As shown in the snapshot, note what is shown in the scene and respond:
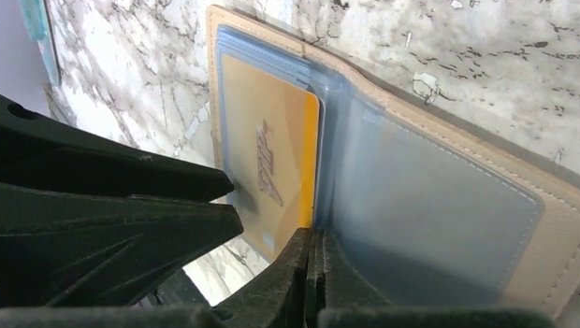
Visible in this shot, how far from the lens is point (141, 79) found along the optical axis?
0.288m

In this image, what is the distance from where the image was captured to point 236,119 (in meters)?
0.182

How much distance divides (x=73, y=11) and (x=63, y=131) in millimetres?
283

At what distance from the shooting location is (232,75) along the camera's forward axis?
0.577ft

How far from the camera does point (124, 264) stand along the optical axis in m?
0.158

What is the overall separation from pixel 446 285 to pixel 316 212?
0.183ft

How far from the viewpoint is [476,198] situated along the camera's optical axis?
0.330 feet

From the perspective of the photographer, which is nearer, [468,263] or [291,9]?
[468,263]

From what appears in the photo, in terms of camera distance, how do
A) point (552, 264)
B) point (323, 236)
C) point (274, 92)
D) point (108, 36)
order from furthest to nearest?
point (108, 36) > point (274, 92) > point (323, 236) > point (552, 264)

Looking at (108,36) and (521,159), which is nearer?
(521,159)

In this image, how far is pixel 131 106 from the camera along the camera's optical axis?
0.324 metres

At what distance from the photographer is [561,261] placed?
86mm

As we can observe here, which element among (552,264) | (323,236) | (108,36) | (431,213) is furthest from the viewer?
(108,36)

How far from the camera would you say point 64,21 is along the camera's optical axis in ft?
1.395

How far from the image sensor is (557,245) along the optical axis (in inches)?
3.38

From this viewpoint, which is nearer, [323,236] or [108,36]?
[323,236]

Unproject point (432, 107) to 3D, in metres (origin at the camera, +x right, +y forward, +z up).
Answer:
(0.038, 0.106, 0.015)

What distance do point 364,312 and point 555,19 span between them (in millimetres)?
77

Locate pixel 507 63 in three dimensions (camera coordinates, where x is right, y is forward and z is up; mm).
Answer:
(49, 87, 23)

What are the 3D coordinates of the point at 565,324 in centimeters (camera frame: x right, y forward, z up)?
(6.7, 8.9, -3.9)

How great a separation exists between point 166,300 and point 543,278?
358 millimetres

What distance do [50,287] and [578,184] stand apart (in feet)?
0.546

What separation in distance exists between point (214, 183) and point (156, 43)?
11.3 centimetres
